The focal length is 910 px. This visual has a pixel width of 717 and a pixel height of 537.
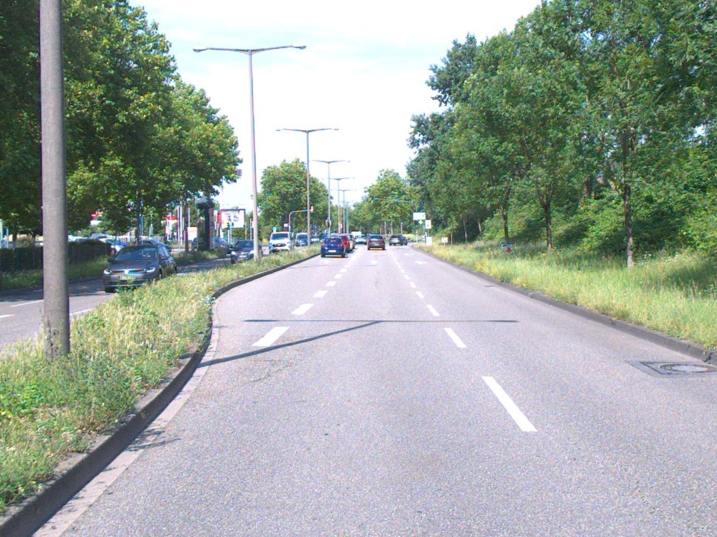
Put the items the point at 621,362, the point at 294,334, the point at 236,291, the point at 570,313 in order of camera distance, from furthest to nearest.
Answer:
1. the point at 236,291
2. the point at 570,313
3. the point at 294,334
4. the point at 621,362

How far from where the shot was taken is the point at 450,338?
1447 centimetres

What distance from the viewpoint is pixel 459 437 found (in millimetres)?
7114

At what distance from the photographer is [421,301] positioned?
77.3 ft

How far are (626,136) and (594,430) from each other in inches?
989

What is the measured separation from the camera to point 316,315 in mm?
18816

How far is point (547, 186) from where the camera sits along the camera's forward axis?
151 ft

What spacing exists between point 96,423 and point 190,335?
575 centimetres

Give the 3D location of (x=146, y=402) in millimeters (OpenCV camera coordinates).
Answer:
(-1781, 1075, 7830)

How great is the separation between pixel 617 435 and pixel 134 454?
12.1 feet

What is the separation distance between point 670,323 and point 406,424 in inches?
308

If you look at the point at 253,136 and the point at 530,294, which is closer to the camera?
the point at 530,294

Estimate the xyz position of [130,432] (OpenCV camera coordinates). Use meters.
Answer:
(-1.68, 1.16, 6.87)

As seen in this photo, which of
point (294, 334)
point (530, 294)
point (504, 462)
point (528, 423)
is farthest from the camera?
point (530, 294)

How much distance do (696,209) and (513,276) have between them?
32.3 ft

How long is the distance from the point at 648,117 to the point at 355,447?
12592mm

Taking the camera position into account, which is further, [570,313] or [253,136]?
[253,136]

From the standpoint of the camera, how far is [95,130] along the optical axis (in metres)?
44.1

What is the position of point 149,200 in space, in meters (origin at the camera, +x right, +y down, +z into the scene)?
(-13.90, -4.30, 61.37)

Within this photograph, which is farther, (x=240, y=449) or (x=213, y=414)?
(x=213, y=414)

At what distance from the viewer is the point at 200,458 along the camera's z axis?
6.44m

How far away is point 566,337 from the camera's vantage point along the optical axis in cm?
1463

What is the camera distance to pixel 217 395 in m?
8.98
